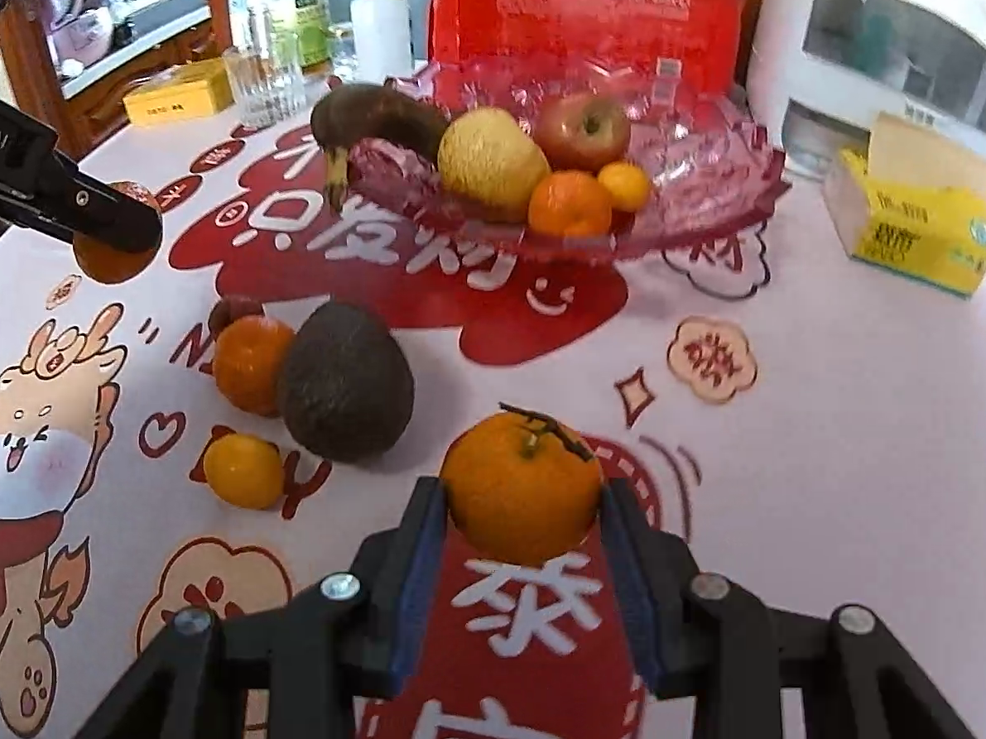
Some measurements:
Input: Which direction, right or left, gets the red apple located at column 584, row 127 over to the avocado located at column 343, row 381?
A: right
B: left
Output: B
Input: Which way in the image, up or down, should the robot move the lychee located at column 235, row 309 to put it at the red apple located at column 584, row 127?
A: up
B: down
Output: A
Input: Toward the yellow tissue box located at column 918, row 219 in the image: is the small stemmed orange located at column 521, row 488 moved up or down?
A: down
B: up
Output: B
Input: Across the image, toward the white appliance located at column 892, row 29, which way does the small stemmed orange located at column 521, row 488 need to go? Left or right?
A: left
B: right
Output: B
